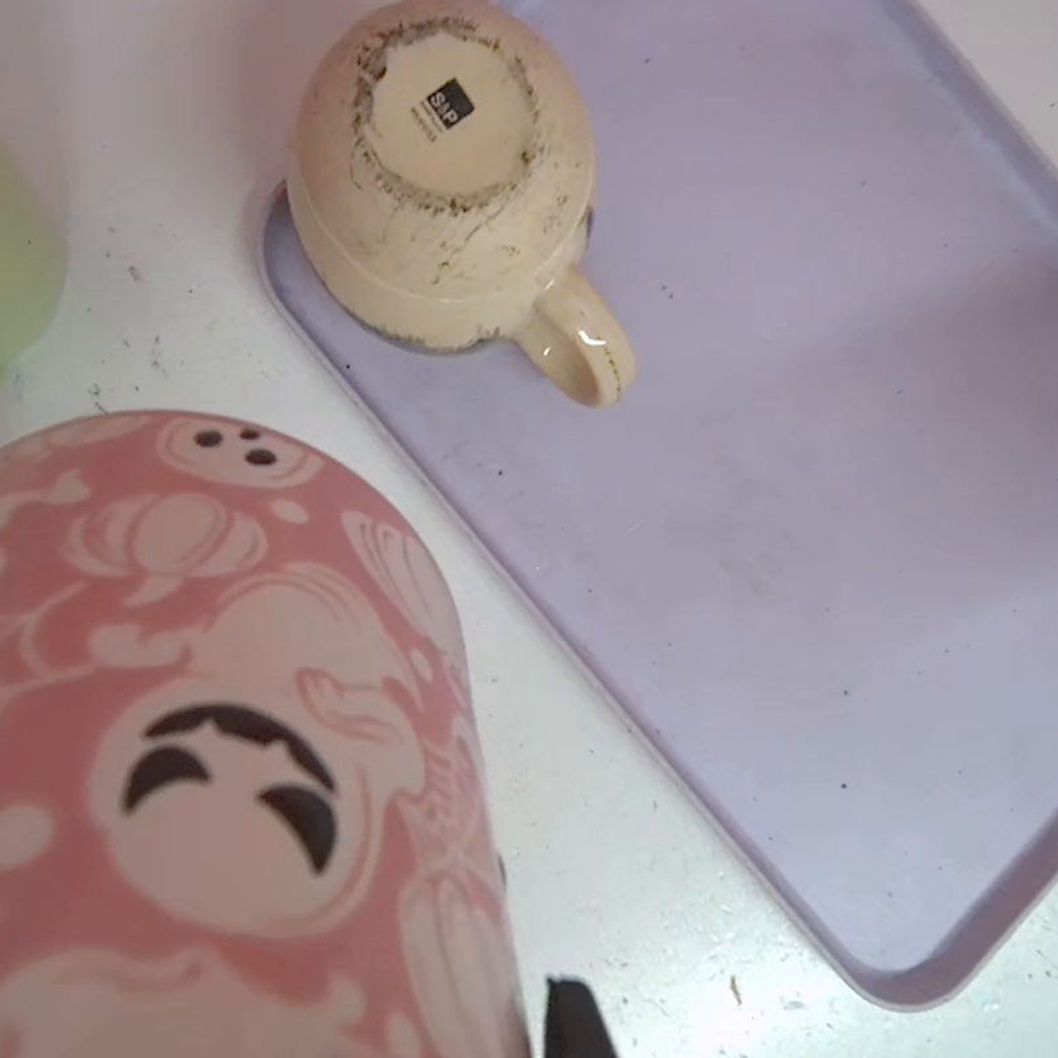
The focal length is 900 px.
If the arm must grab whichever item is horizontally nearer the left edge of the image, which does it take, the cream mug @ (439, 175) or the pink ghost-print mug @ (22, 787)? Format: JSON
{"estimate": "the pink ghost-print mug"}
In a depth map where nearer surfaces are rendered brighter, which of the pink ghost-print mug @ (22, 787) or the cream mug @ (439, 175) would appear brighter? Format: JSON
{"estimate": "the pink ghost-print mug"}
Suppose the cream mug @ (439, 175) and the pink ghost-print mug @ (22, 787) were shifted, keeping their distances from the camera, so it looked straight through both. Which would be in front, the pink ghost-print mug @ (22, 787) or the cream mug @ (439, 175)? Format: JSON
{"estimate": "the pink ghost-print mug"}
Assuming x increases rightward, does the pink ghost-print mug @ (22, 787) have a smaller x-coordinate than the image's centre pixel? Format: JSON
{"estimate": "yes"}
